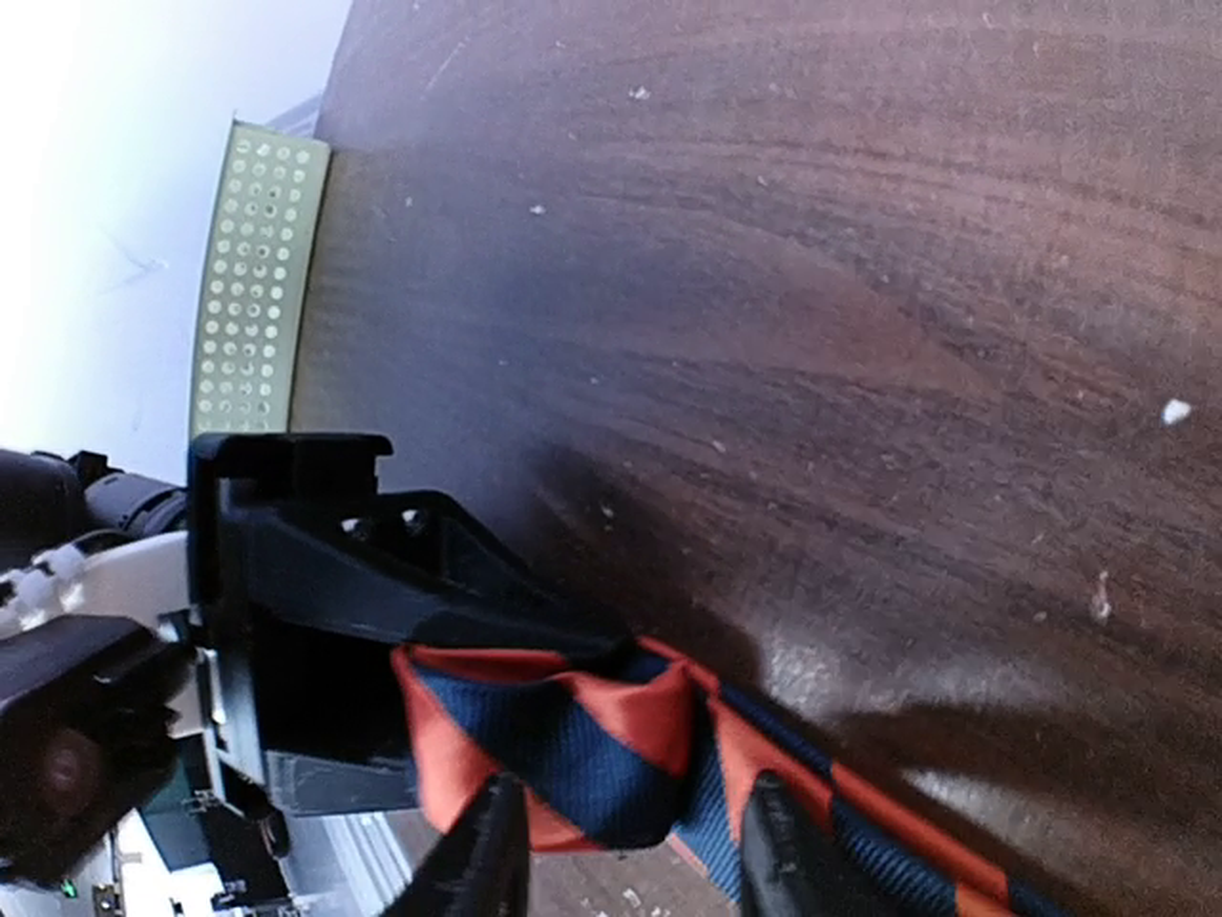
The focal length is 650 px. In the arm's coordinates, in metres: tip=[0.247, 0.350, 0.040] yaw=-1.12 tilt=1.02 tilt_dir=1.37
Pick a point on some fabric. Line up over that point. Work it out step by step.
Fabric: at (638, 753)
Spot straight below the gripper: (717, 772)
Offset right in the picture ≈ -0.009 m
Offset up in the picture ≈ 0.004 m
Picture right, in the arm's axes = (cos(yaw), sin(yaw)) = (cos(-1.12), sin(-1.12)) = (0.436, -0.900)
Picture up, in the arm's axes = (-sin(yaw), cos(yaw)) = (0.900, 0.436)
Move = offset right · picture right + offset up · picture up = -0.009 · (0.436, -0.900) + 0.004 · (0.900, 0.436) = (0.000, 0.010) m
New position = tip + move = (0.247, 0.350) + (0.000, 0.010) = (0.247, 0.360) m
Distance to move = √(0.000² + 0.010²) = 0.010 m
Lined up before the move (within 0.02 m)? 0.010 < 0.02, so yes
